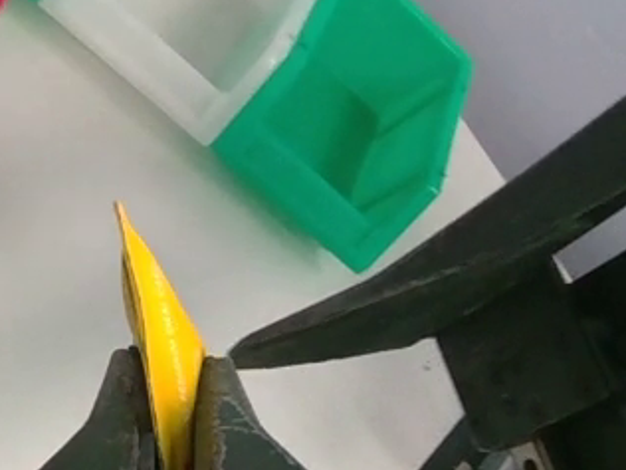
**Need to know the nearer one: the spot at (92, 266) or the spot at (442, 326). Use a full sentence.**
Of the spot at (92, 266) and the spot at (442, 326), the lower depth value goes to the spot at (442, 326).

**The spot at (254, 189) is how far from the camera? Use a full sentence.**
The camera sees the spot at (254, 189) at a depth of 52.8 cm.

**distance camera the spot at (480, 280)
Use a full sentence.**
In camera coordinates, the spot at (480, 280) has a depth of 23.3 cm.

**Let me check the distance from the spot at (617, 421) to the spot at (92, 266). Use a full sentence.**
From the spot at (617, 421) to the spot at (92, 266) it is 27.5 cm.

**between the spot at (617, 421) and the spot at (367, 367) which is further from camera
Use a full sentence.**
Between the spot at (617, 421) and the spot at (367, 367), the one lying at greater depth is the spot at (367, 367).

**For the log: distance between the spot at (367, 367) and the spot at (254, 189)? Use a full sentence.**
The spot at (254, 189) lies at a distance from the spot at (367, 367) of about 13.0 cm.

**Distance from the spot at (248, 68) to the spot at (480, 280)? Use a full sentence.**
Taking depth into account, the spot at (480, 280) and the spot at (248, 68) are 27.8 cm apart.

